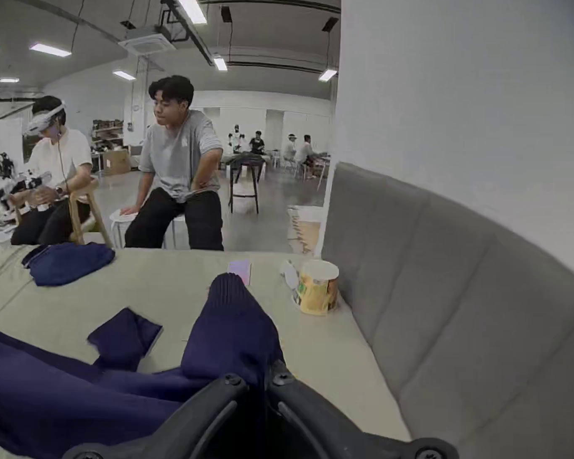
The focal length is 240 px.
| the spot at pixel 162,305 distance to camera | 547 millimetres |
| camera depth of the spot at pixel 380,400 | 365 millimetres |
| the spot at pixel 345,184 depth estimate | 732 millimetres |
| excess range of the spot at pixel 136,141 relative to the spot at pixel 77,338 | 6314 millimetres |
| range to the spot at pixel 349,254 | 669 millimetres |
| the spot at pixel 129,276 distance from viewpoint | 638 millimetres |
